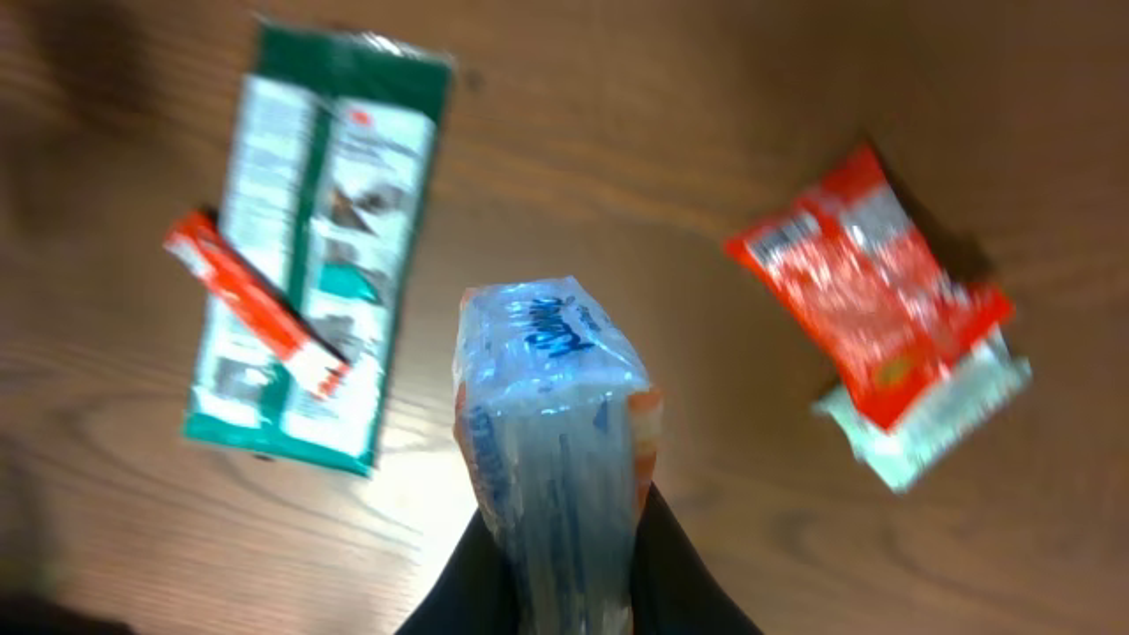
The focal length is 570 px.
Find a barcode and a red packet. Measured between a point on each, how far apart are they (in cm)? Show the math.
Barcode: at (778, 240), depth ≈ 37.4 cm
Red packet: at (837, 254), depth ≈ 36.0 cm
Difference across the image ≈ 3.3 cm
Depth difference = 37.4 - 36.0 = 1.4 cm
Total distance = √(difference across the image² + depth difference²) = √(3.3² + 1.4²) = 3.6 cm
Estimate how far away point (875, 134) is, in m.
0.39
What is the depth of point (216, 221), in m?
0.41
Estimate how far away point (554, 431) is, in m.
0.07
